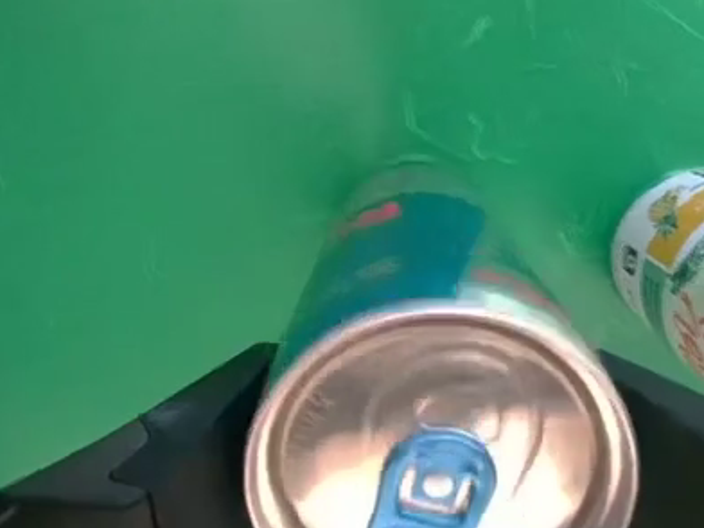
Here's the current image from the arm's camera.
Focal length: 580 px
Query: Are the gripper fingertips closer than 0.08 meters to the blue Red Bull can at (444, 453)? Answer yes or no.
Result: yes
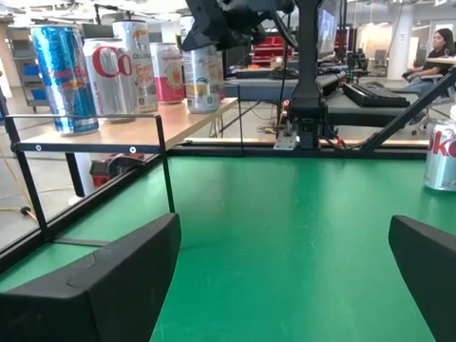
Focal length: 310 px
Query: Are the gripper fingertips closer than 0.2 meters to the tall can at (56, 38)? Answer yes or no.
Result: no
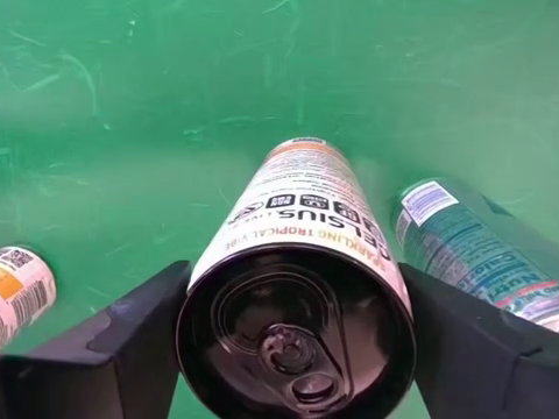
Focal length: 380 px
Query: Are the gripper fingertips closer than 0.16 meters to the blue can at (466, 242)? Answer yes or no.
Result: yes
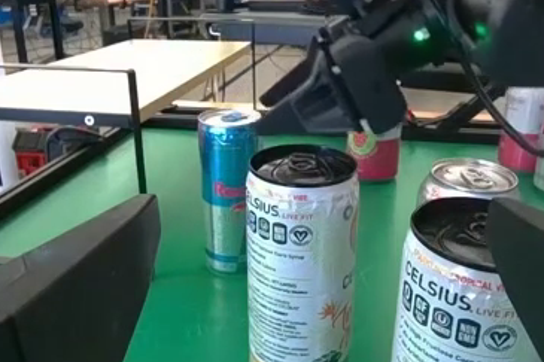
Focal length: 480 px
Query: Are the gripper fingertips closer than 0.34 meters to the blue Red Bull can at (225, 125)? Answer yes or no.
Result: yes
